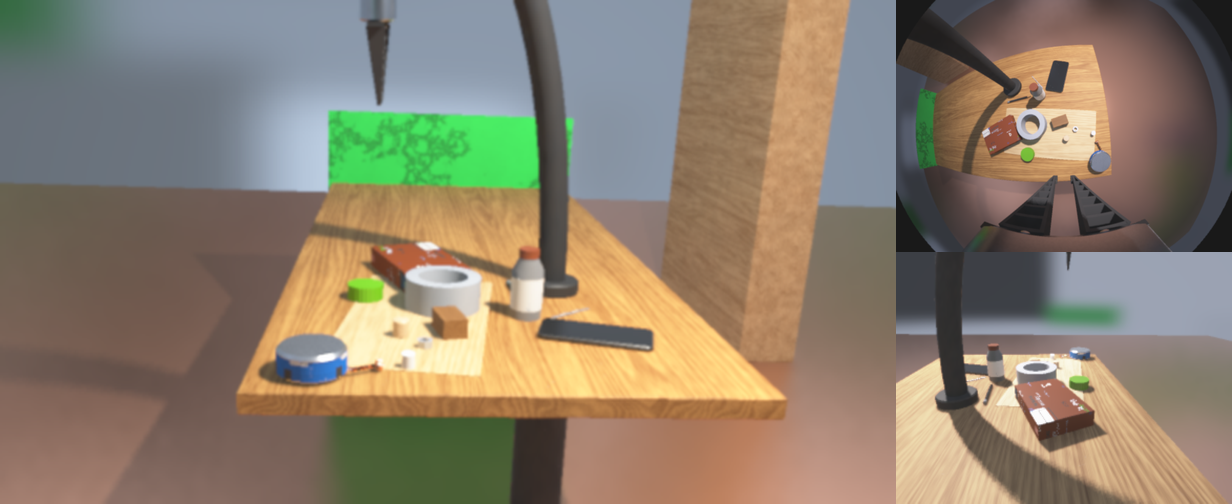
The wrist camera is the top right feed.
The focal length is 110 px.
Seen from the camera, the box at (1001, 134) lies at a depth of 41.8 centimetres.
The depth of the bottle at (1037, 92) is 37.2 centimetres.
The camera is separated from the can at (1100, 161) by 39.7 centimetres.
